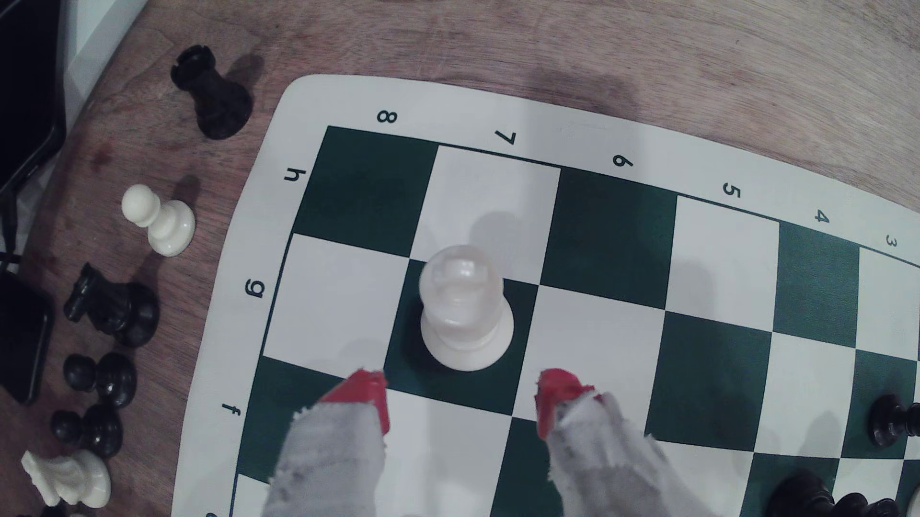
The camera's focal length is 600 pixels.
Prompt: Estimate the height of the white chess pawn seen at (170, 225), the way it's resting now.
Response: 2.9 cm

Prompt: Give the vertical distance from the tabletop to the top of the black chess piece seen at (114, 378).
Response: 2.9 cm

